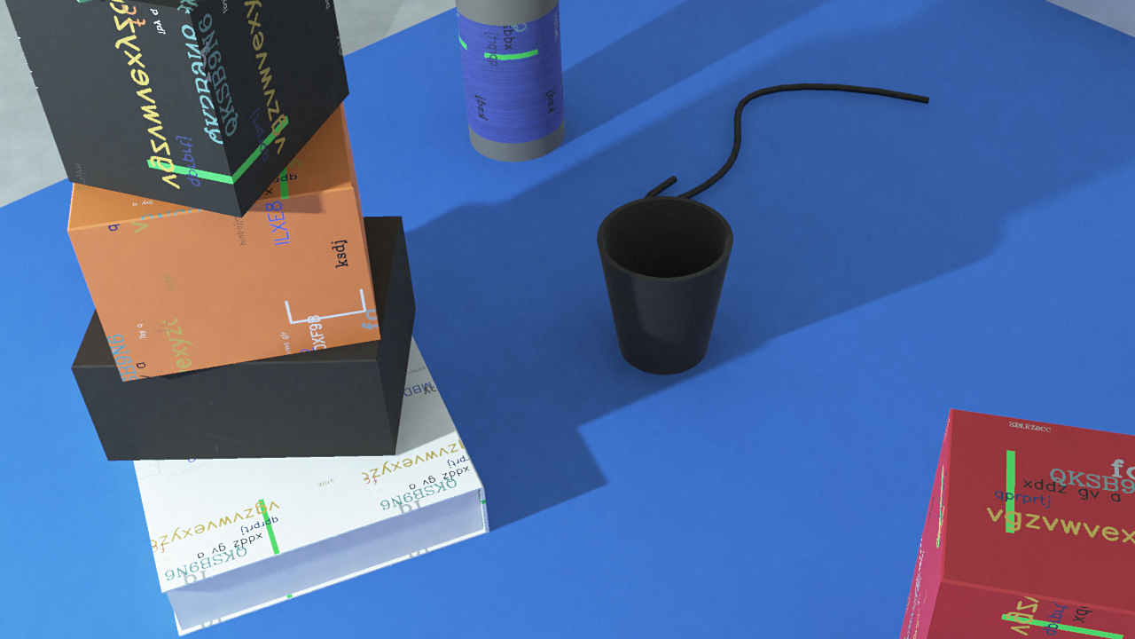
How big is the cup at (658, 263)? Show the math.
Real size: about 9.5 cm
Opposite edges: (634, 366), (675, 197)
Size in pixels = sqrt((675 - 634)^2 + (366 - 197)^2) = 174 px
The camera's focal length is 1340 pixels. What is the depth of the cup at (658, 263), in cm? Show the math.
Depth = focal length * real size / size in pixels = 1340 * 9.5 / 174 = 73.2 cm
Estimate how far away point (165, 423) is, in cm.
64.0
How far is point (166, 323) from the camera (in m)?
0.589
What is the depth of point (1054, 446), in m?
0.432
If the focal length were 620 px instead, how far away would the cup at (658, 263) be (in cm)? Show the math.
Depth = focal length * real size / size in pixels = 620 * 9.5 / 174 = 33.9 cm
